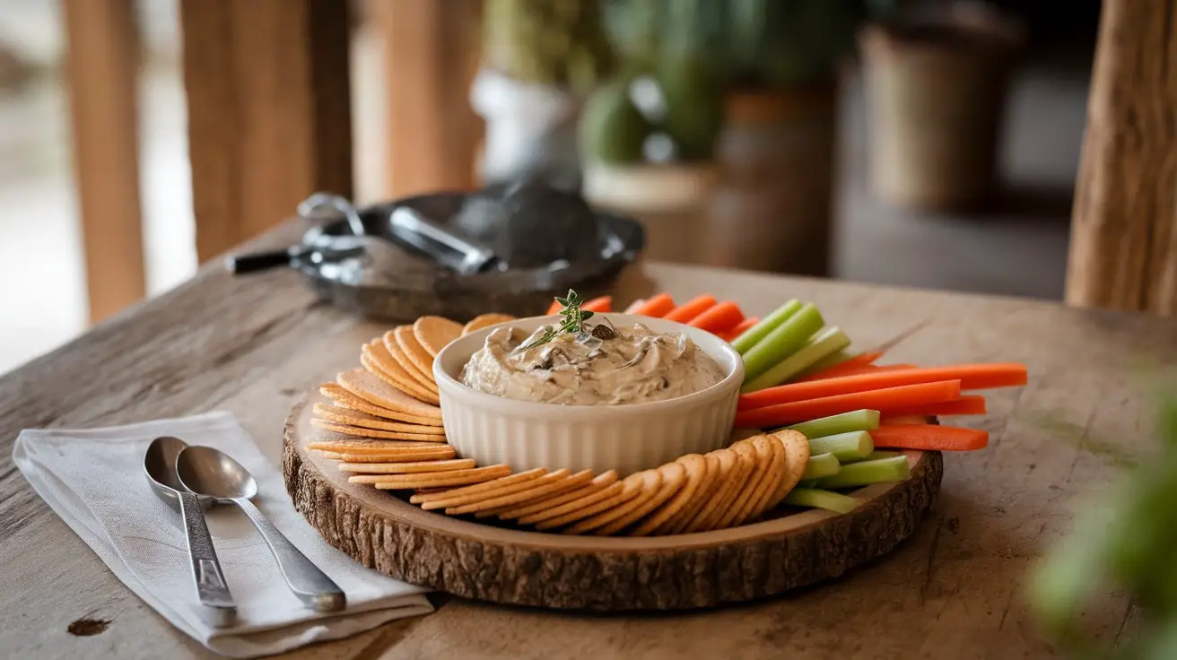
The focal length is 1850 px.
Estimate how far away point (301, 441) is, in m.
0.824
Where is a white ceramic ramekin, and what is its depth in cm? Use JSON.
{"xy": [587, 425], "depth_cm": 76.4}
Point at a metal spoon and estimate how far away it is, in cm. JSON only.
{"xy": [191, 528], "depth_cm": 77.5}
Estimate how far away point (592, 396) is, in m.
0.773
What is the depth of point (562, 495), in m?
0.749
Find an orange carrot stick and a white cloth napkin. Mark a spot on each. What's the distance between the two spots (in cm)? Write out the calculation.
Orange carrot stick: pixel (890, 379), depth ≈ 85.1 cm
White cloth napkin: pixel (161, 547), depth ≈ 79.2 cm
Gap in the image plane ≈ 33.0 cm
Depth gap = 85.1 - 79.2 = 5.9 cm
Total distance = sqrt(gap in the image plane^2 + depth gap^2) = sqrt(33.0^2 + 5.9^2) = 33.5 cm
